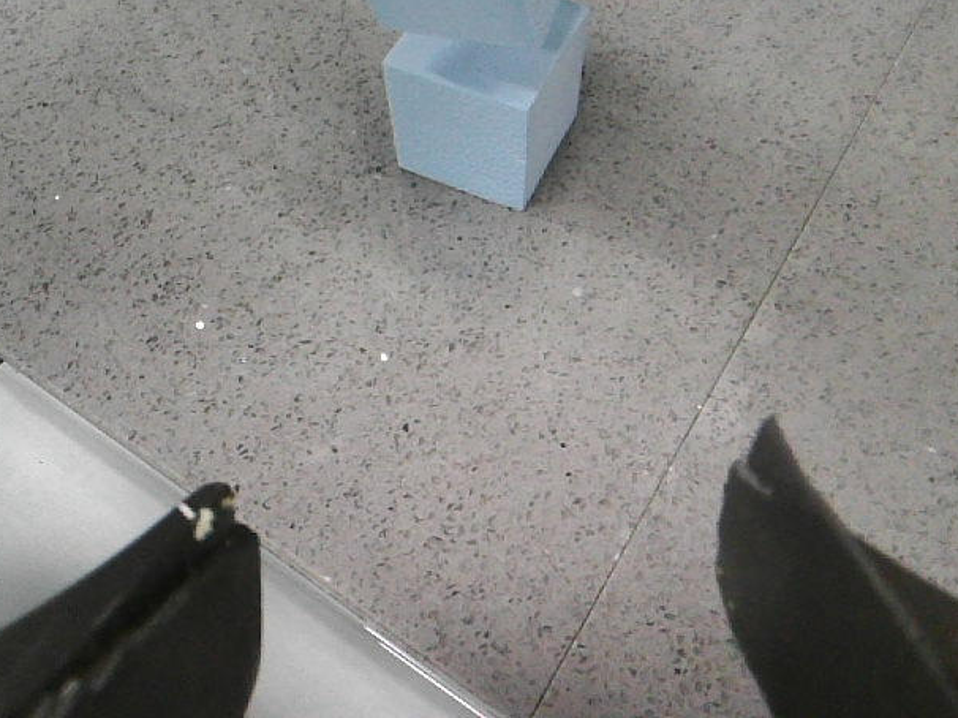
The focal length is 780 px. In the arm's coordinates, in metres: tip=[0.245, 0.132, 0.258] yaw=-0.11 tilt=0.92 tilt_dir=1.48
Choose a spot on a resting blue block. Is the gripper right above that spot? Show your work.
Resting blue block: pixel (482, 113)
Where the gripper would land: (497, 679)
Gap right in the picture ≈ 0.001 m
Gap up in the picture ≈ 0.181 m
Picture right, in the arm's axes = (cos(yaw), sin(yaw)) = (cos(-0.11), sin(-0.11)) = (0.994, -0.110)
Picture up, in the arm's axes = (-sin(yaw), cos(yaw)) = (0.110, 0.994)
Move = gap right * picture right + gap up * picture up = 0.001 * (0.994, -0.110) + 0.181 * (0.110, 0.994) = (0.021, 0.180) m
Goal = tip + move = (0.245, 0.132) + (0.021, 0.180) = (0.266, 0.312) m
Distance to move = sqrt(0.021^2 + 0.180^2) = 0.181 m
Lined up (within 0.02 m)? 0.181 >= 0.02, so no
